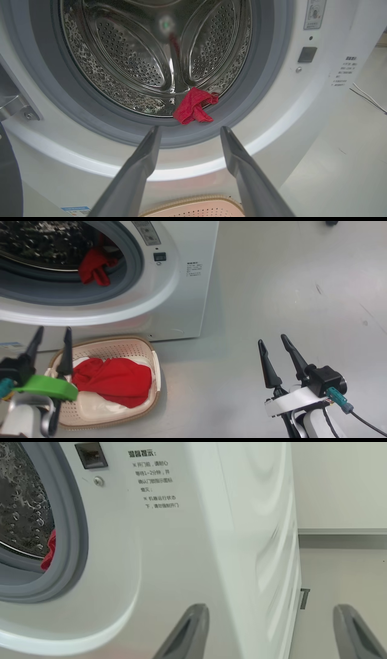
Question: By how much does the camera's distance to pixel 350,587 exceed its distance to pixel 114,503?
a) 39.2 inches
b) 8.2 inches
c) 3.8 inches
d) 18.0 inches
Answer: d)

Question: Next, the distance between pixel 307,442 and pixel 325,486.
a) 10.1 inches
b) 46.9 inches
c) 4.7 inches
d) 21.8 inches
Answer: c)

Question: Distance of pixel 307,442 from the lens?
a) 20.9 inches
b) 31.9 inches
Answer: b)

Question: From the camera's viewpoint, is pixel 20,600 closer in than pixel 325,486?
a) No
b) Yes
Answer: b)

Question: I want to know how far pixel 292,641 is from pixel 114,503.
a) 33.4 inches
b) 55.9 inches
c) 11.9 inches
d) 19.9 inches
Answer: d)

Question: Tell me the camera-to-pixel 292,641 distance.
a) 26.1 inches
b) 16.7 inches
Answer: a)

